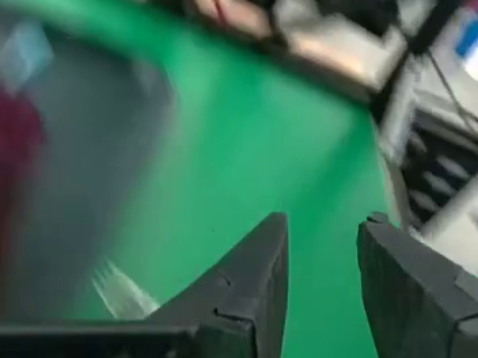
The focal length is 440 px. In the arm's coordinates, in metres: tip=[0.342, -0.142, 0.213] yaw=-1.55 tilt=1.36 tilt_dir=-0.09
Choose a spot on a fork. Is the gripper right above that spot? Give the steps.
Fork: pixel (126, 300)
Going straight down, the gripper lands: below the picture
Error right in the picture ≈ -0.022 m
Error up in the picture ≈ 0.105 m
Picture right, in the arm's axes = (cos(yaw), sin(yaw)) = (cos(-1.55), sin(-1.55)) = (0.021, -1.000)
Picture up, in the arm's axes = (-sin(yaw), cos(yaw)) = (1.000, 0.021)
Move = error right · picture right + error up · picture up = -0.022 · (0.021, -1.000) + 0.105 · (1.000, 0.021) = (0.105, 0.024) m
Goal = tip + move = (0.342, -0.142) + (0.105, 0.024) = (0.447, -0.118) m
Distance to move = √(0.105² + 0.024²) = 0.108 m
Lined up (within 0.02 m)? 0.108 ≥ 0.02, so no
